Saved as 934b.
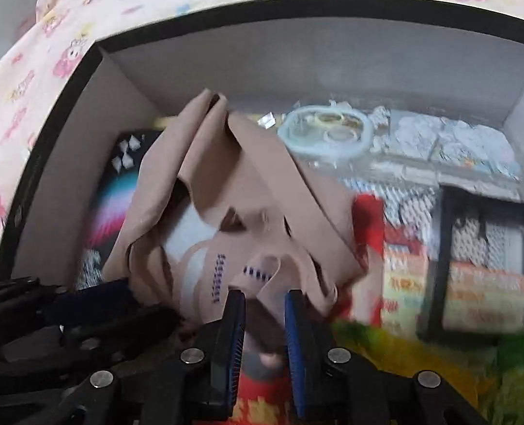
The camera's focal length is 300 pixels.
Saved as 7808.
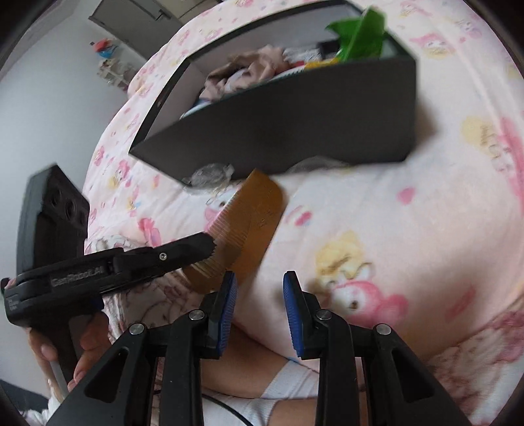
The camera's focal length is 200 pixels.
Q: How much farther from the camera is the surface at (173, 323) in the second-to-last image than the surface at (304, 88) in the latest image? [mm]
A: 26 mm
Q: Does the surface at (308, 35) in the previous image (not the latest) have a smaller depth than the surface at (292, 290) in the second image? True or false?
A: False
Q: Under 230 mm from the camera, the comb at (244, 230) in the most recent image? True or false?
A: True
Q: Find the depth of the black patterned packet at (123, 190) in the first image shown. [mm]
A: ~190 mm
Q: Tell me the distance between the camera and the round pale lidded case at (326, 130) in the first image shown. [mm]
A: ~167 mm
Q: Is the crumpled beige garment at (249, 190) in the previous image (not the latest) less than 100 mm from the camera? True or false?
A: False
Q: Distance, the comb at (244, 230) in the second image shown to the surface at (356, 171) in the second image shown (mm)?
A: ~115 mm
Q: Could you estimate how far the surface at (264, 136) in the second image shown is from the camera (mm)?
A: ~163 mm
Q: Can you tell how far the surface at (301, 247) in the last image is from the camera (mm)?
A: ~158 mm
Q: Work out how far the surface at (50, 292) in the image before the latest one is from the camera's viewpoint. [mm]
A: ~122 mm
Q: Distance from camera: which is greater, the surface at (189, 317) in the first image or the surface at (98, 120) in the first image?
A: The surface at (98, 120) in the first image
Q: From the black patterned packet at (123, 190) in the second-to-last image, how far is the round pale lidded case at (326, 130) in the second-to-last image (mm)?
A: ~139 mm
